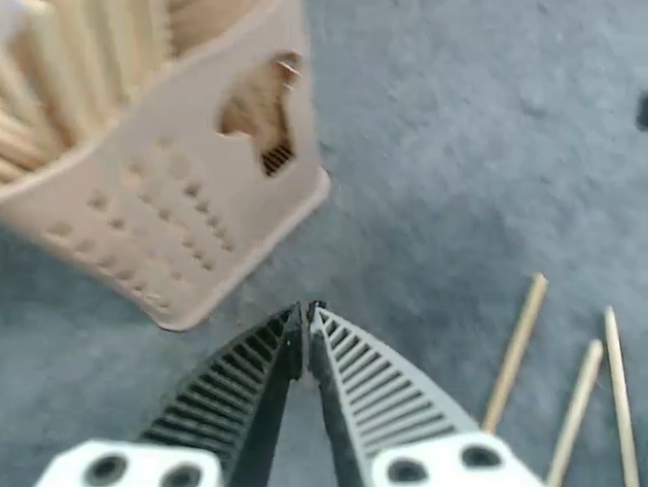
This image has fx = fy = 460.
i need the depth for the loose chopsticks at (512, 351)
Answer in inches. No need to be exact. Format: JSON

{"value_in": 10}

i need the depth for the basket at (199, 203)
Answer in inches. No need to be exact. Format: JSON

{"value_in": 8}

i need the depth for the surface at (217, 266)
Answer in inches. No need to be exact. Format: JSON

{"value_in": 10}

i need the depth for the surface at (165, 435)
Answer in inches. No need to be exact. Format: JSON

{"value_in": 3}

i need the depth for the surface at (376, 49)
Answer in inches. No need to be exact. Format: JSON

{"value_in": 14}

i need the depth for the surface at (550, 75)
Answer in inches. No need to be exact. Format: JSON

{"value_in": 13}

